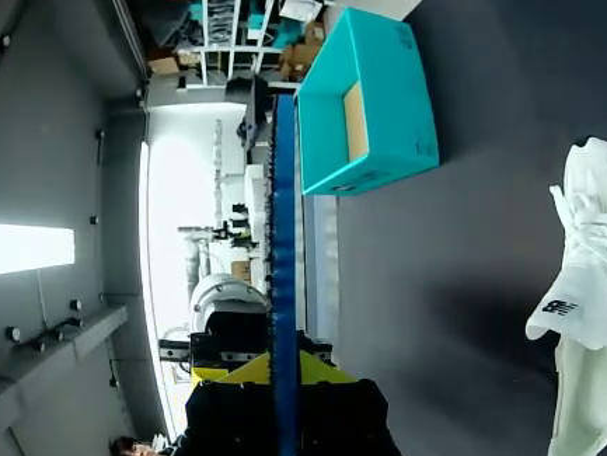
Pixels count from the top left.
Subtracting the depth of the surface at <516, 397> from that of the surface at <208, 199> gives 4.2 metres.
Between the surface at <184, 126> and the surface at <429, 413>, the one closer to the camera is the surface at <429, 413>.
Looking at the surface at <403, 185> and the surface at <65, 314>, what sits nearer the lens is the surface at <403, 185>.
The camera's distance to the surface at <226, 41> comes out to 3.2 metres.
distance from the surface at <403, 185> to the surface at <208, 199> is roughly 4.2 metres
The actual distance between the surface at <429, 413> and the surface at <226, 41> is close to 4.1 metres.
